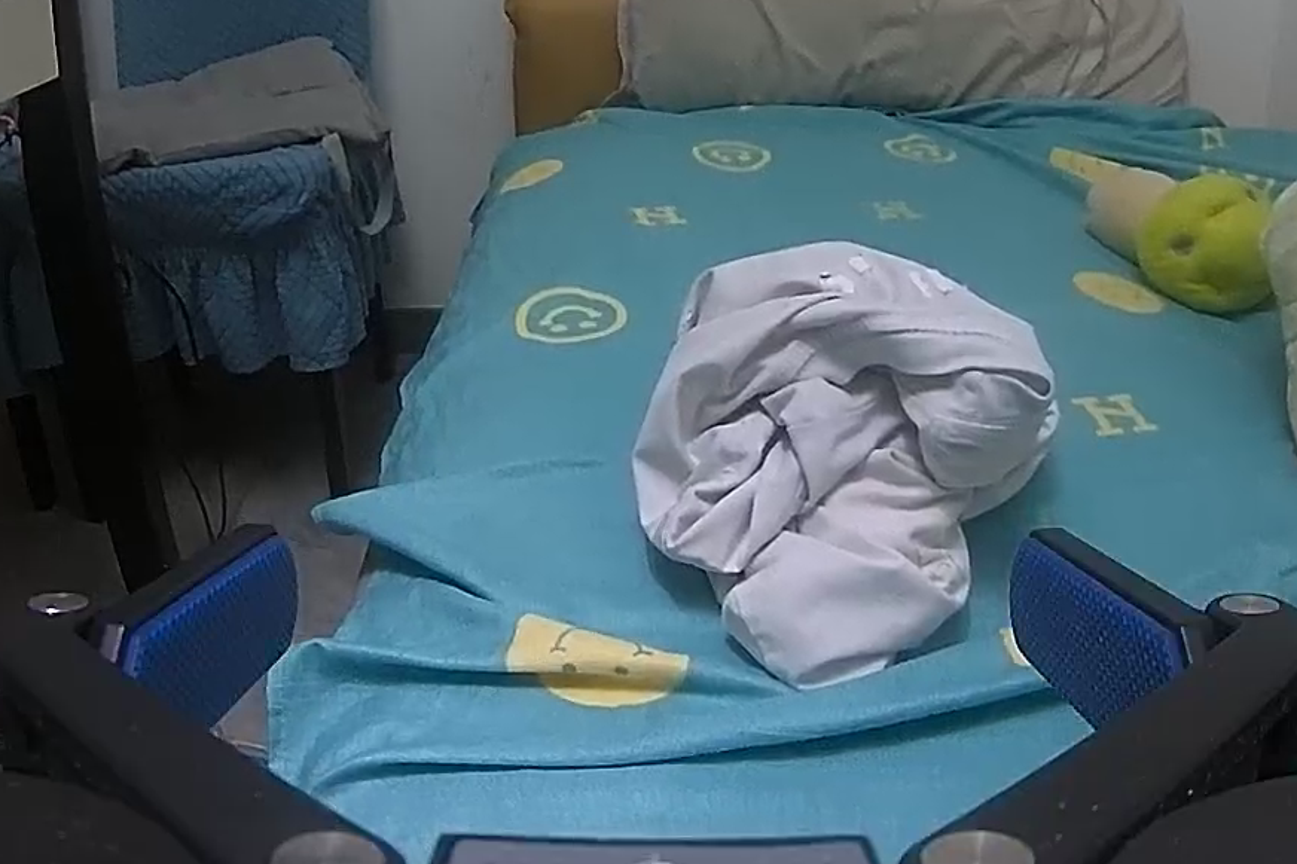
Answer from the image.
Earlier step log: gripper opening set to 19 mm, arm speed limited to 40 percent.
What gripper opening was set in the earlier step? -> 19 mm
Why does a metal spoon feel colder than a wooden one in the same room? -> Metal conducts heat away from your hand faster than wood does.
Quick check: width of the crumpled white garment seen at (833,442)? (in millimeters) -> 146 mm
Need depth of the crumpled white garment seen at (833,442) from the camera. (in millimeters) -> 440 mm
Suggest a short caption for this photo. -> Gripper facing rumpled laundry on a bed
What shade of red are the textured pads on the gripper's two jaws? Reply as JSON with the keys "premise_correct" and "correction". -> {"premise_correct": false, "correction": "The textured pads on the jaws are blue, not red."}
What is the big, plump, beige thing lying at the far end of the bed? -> A pillow
